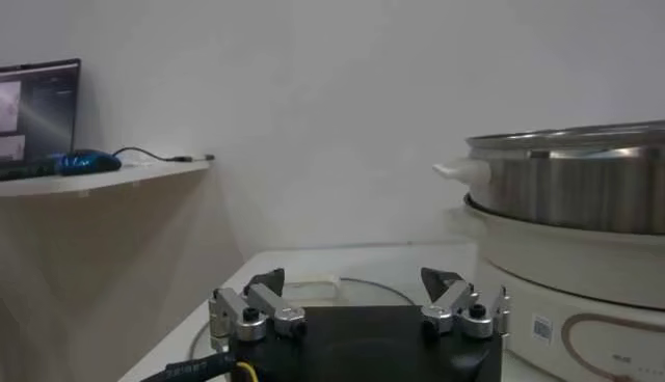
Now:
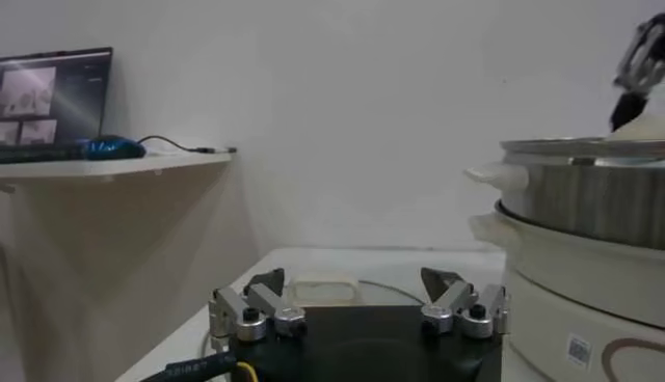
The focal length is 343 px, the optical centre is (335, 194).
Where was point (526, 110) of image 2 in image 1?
[492, 105]
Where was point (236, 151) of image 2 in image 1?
[213, 158]
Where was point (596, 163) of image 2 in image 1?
[551, 156]
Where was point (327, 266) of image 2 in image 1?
[310, 266]
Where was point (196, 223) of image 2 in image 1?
[178, 232]
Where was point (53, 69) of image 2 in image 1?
[18, 83]
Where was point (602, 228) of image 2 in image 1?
[555, 215]
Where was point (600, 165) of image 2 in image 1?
[554, 157]
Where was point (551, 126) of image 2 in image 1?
[516, 119]
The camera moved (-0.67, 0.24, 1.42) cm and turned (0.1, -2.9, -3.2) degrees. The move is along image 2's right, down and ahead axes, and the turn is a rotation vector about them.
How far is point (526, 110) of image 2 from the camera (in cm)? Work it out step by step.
Match in image 1: (492, 105)
Lens distortion: small
With the camera's turn undone = (492, 105) rotated by (-0.1, 2.9, 3.2) degrees = (518, 113)
Parallax in x = 518 − 526 = -8 px, too small to triangulate
Depth by eye ≈ 63.7 cm
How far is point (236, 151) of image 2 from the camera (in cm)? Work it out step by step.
Match in image 1: (213, 158)
Lens distortion: small
With the camera's turn undone = (213, 158) rotated by (-0.1, 2.9, 3.2) degrees = (234, 153)
Parallax in x = 234 − 236 = -2 px, too small to triangulate
Depth by eye ≈ 76.3 cm
